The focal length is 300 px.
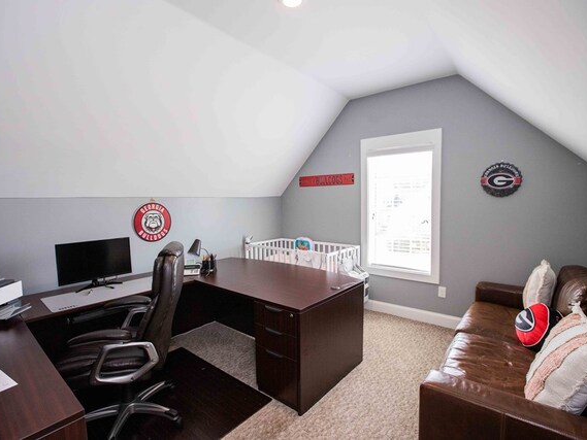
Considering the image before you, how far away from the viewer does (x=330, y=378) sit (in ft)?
7.56

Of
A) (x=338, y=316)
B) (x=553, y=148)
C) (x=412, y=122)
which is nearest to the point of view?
(x=338, y=316)

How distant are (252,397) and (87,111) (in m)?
2.42

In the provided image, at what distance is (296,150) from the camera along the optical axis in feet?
13.6

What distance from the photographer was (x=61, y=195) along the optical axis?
101 inches

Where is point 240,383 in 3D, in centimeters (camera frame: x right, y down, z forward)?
(-42, 130, 241)

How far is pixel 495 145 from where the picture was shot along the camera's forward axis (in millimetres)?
3061

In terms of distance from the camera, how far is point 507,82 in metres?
2.24

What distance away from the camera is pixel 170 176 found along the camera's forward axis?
316 centimetres

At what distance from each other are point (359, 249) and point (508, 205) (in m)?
1.66

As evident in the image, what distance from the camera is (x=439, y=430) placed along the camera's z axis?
1.40 m

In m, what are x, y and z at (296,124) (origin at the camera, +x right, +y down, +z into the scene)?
(0.03, -1.16, 3.68)

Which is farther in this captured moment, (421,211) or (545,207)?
(421,211)

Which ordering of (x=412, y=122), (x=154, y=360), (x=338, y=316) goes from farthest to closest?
(x=412, y=122) → (x=338, y=316) → (x=154, y=360)

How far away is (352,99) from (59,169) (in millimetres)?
3273

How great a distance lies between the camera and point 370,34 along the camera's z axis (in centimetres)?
237

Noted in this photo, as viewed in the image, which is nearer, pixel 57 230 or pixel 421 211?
pixel 57 230

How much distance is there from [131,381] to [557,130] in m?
3.47

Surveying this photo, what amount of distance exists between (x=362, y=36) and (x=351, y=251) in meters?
2.37

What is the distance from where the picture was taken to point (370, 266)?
3975mm

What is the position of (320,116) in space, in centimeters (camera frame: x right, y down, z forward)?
(34, -131, 387)

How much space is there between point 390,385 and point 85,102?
10.1 ft

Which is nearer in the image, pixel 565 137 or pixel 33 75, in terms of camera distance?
pixel 33 75
